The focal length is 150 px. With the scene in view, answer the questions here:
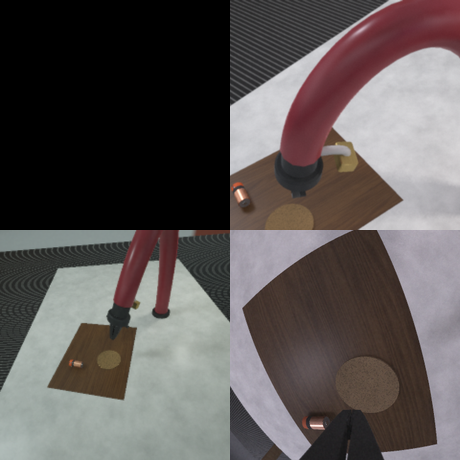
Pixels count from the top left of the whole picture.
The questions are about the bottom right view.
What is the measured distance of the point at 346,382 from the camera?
0.735 feet

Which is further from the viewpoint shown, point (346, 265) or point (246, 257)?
point (246, 257)

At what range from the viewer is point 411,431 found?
216 mm

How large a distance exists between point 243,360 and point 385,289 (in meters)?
0.34

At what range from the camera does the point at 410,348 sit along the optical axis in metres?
0.18

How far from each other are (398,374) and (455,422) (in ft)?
0.46

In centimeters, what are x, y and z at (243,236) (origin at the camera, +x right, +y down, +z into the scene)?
(-22.9, -24.3, 22.8)

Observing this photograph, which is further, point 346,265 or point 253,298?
point 253,298

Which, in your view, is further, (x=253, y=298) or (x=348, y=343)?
(x=253, y=298)

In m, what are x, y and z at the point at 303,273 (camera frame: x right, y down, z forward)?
(-0.063, -0.106, 0.206)

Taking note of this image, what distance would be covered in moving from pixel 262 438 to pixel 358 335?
2874 mm

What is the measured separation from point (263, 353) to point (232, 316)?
130 millimetres

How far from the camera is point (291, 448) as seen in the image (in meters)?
0.36

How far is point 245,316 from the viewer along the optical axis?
27.1 centimetres

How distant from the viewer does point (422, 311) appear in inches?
6.62

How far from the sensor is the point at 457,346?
0.529ft

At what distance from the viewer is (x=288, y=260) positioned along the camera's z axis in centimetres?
20.9
